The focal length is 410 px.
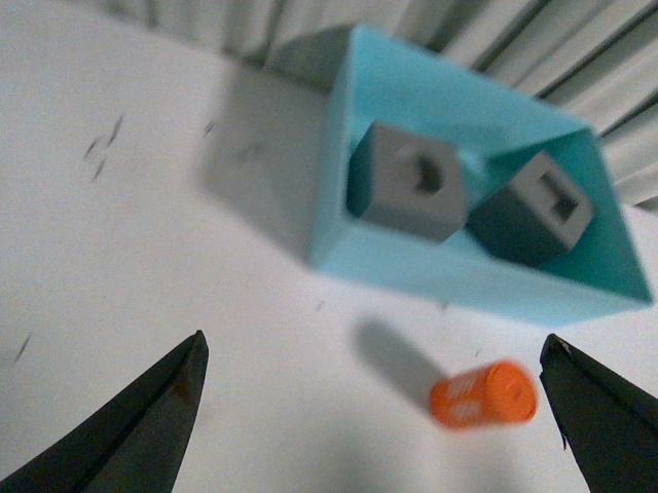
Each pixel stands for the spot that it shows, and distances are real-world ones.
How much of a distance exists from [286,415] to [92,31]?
420 mm

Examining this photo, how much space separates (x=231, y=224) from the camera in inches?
14.65

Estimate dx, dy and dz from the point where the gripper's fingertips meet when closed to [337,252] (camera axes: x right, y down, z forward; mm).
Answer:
(-2, -22, 217)

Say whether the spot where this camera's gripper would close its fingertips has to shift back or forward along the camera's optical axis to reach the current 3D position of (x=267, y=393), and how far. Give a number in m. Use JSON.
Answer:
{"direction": "forward", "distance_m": 0.215}

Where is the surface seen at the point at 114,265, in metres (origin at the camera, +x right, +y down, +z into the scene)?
(-0.168, 0.010, 0.321)

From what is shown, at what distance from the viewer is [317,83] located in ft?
1.530

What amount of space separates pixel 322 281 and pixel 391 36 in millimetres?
253

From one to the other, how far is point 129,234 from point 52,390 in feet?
0.415

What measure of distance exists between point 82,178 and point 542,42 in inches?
17.36

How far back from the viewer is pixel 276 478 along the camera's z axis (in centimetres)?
29.2

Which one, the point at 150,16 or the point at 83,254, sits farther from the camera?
the point at 150,16

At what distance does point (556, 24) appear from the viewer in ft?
1.241

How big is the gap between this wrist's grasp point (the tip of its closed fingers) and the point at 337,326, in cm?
26.6

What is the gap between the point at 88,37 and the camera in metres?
0.409

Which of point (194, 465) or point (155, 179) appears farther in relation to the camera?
point (155, 179)

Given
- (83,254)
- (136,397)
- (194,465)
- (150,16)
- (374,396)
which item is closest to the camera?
(136,397)

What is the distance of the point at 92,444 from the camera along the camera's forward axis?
0.065 meters

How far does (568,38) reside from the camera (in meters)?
0.385

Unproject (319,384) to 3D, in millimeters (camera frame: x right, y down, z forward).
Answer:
(-8, 108, 335)

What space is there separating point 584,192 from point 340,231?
330 mm

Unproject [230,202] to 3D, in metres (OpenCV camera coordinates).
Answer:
(-0.091, -0.046, 0.382)

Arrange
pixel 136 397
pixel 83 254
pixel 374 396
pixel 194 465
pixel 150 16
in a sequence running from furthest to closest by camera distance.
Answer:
pixel 150 16 > pixel 374 396 > pixel 83 254 > pixel 194 465 > pixel 136 397

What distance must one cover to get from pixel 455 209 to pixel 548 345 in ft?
0.882

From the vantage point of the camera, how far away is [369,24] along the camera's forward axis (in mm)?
390

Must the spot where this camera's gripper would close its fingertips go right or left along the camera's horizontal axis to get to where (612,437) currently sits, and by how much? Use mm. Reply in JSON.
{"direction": "right", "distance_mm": 46}

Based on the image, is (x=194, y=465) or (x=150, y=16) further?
(x=150, y=16)

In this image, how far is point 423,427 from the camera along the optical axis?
35.0cm
